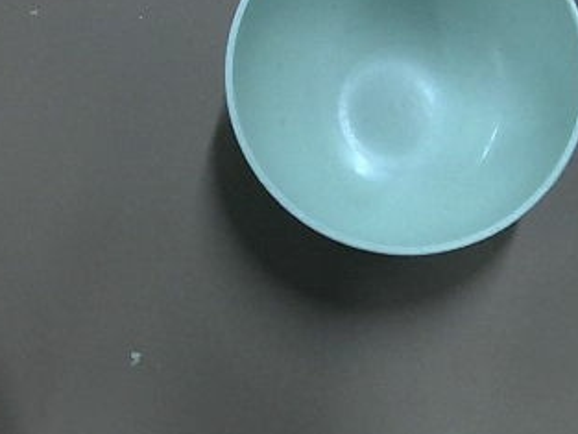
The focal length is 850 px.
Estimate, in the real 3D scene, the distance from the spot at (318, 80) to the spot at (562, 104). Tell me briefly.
Estimated: 10.0 centimetres.
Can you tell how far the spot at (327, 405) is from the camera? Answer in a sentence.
The camera is 35.8 centimetres from the spot at (327, 405).
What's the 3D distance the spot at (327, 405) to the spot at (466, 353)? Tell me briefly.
Best guess: 6.3 centimetres.
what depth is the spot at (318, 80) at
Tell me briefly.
Estimated at 35.8 centimetres.
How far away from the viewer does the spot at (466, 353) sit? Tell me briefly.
Around 35.6 centimetres.
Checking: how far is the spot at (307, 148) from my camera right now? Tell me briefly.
Somewhere near 35.1 centimetres.
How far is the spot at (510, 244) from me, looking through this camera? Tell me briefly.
Approximately 35.9 centimetres.
